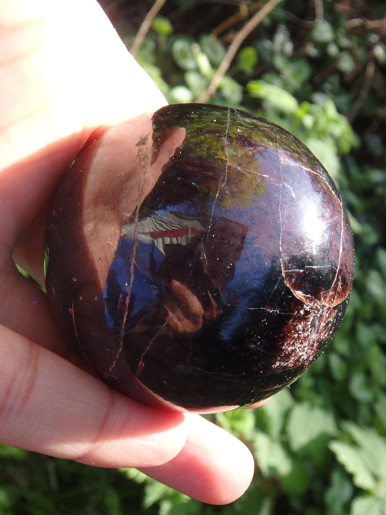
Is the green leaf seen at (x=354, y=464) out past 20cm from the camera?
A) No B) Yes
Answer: B) Yes
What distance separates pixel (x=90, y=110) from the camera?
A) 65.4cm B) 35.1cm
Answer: B) 35.1cm
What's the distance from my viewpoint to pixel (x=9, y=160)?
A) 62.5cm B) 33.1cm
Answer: B) 33.1cm
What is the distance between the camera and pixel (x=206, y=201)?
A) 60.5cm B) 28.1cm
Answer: B) 28.1cm
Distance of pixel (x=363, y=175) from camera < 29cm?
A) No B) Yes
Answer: A) No
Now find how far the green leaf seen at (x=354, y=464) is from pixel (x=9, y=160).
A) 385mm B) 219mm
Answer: B) 219mm
